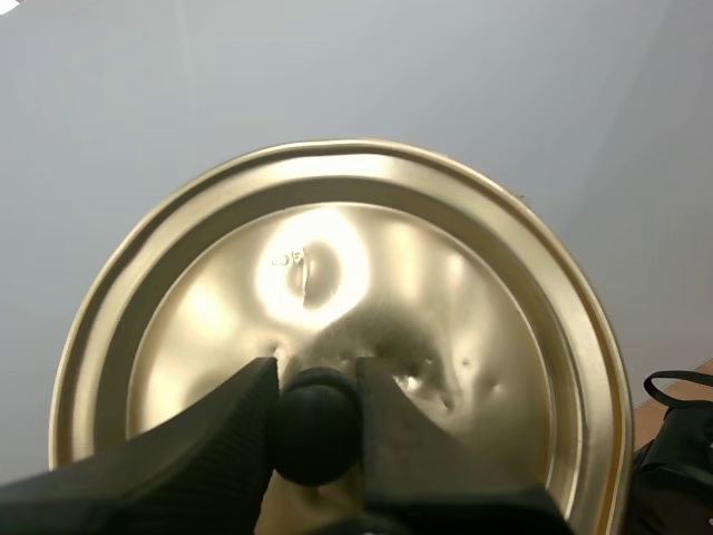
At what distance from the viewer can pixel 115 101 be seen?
376 millimetres

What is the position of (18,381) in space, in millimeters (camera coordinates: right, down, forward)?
(-342, 114, 423)

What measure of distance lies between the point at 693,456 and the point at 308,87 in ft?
1.32

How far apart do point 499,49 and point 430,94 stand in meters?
0.09

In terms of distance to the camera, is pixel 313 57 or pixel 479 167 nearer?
pixel 313 57

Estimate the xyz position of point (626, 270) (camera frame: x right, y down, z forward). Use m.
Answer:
(0.342, 0.005, 0.560)

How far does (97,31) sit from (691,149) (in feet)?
2.14

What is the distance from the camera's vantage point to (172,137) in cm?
39.6

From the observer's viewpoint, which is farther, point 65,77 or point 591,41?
point 591,41

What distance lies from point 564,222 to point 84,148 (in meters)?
0.51

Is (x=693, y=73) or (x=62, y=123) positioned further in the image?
(x=693, y=73)

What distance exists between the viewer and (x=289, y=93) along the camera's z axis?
1.344 feet

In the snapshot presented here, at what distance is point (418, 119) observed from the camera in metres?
0.45

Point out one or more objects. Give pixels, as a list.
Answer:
- lid [446,290]

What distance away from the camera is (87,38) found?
14.07 inches

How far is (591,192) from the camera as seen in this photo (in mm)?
518

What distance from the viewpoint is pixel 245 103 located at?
40.3 cm

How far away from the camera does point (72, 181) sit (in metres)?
0.39
